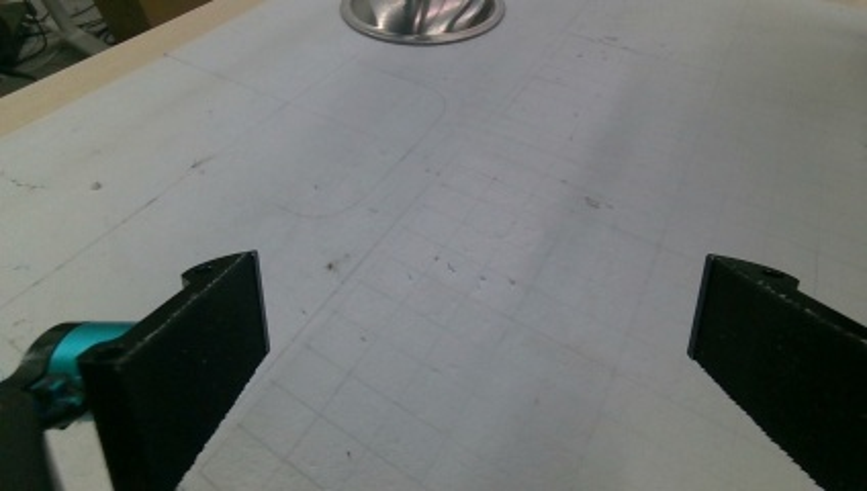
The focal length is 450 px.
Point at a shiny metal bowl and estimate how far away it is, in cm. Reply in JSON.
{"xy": [399, 21], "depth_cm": 38.0}
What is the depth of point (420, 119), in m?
0.300
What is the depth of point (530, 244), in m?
0.232
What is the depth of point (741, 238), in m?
0.237
